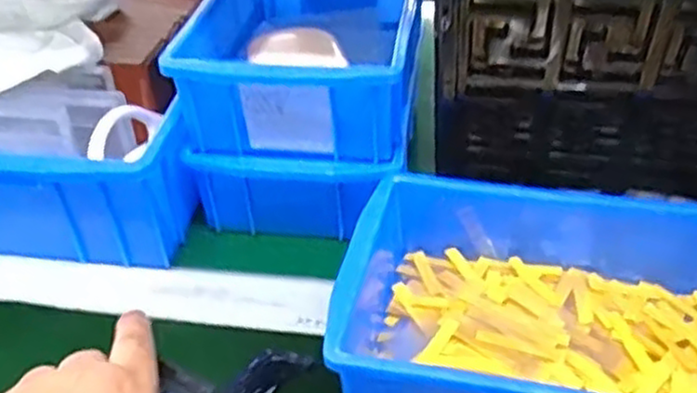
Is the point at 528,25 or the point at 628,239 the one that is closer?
the point at 528,25

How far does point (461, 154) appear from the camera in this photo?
0.423m

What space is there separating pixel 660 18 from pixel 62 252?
355 mm

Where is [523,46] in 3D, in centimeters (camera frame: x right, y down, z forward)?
(8.6, -7.3, 36.1)

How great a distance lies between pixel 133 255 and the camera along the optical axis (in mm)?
444

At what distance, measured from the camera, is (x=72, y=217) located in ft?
1.391

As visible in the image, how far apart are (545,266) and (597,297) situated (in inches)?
1.40

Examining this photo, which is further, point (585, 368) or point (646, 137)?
point (646, 137)

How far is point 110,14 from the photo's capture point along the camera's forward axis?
560 millimetres

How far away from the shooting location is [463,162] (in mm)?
425

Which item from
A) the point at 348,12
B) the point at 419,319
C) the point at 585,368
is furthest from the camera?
the point at 348,12

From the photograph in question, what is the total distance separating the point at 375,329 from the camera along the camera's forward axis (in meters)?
0.389

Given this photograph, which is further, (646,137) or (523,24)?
(646,137)

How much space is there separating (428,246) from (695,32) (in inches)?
6.90

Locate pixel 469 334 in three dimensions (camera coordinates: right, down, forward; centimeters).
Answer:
(6.0, 6.8, 35.7)

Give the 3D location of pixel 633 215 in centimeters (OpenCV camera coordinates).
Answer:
(15.3, 1.0, 39.3)

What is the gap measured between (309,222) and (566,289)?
15.8 cm

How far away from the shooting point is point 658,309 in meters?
0.377

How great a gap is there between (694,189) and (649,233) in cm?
4.3

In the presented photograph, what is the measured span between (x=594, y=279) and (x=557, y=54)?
4.79 inches

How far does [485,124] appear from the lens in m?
0.411

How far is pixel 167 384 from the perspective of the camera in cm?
32.9

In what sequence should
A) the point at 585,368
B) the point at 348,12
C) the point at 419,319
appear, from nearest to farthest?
the point at 585,368, the point at 419,319, the point at 348,12
